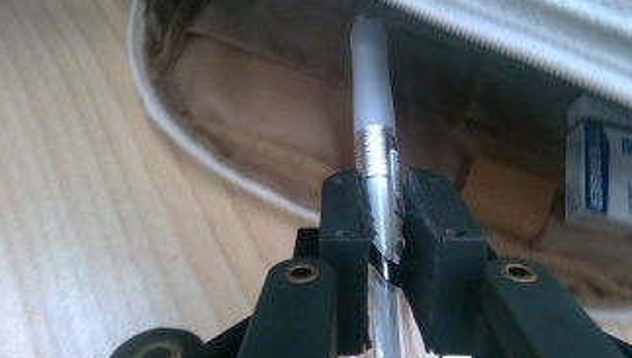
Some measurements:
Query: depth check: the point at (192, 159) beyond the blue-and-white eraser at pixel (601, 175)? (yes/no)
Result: yes
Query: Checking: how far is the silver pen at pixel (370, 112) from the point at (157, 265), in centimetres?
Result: The real-world distance between the silver pen at pixel (370, 112) and the point at (157, 265) is approximately 8.7 centimetres.
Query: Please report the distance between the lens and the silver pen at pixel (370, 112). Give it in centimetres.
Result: The range from the camera to the silver pen at pixel (370, 112) is 10.9 centimetres.
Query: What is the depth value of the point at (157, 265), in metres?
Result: The camera is separated from the point at (157, 265) by 0.143 metres.
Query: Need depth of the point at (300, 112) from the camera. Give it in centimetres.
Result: The range from the camera to the point at (300, 112) is 15.9 centimetres.
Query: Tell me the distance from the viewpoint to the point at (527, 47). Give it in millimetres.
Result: The distance from the camera to the point at (527, 47) is 81 millimetres.
